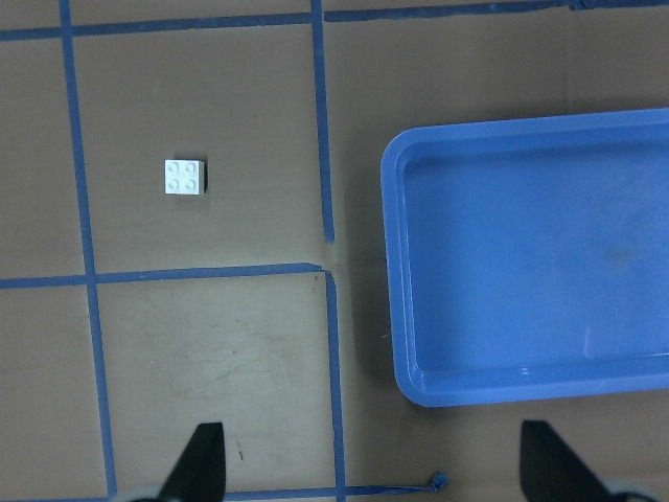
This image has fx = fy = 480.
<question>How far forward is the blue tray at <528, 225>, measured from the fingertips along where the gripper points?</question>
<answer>0.329 metres</answer>
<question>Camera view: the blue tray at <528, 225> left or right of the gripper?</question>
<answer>right</answer>
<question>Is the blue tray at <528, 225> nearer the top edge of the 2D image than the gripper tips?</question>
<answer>yes</answer>
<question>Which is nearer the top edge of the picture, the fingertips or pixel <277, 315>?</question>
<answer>pixel <277, 315></answer>
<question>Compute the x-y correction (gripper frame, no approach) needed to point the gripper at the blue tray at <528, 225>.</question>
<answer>0.174 metres right / 0.048 metres up</answer>
